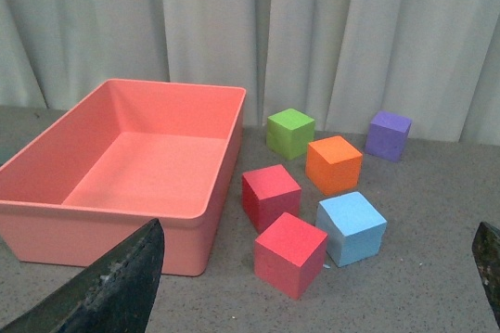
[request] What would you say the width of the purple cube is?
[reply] 6.5 cm wide.
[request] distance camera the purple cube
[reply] The camera is 63.3 cm from the purple cube.
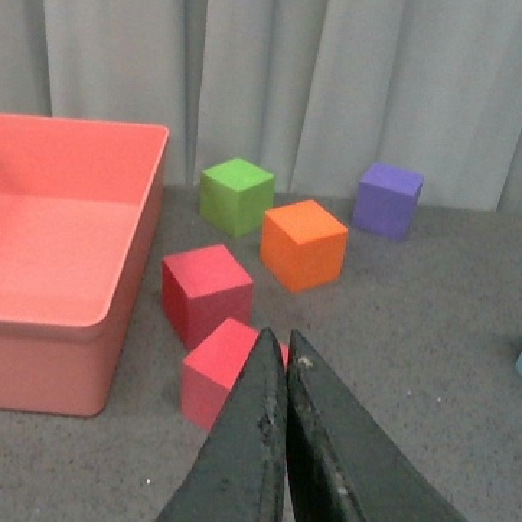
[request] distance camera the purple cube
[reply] The camera is 63.8 cm from the purple cube.
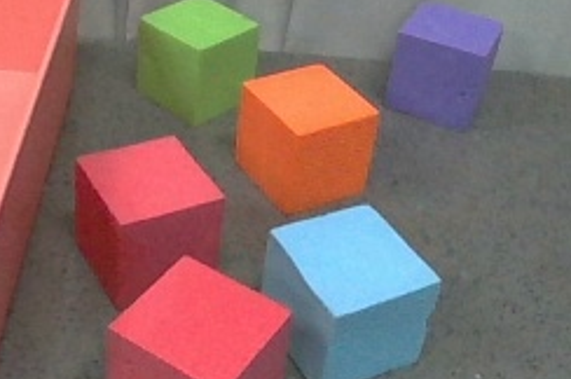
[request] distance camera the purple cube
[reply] The camera is 63.3 cm from the purple cube.
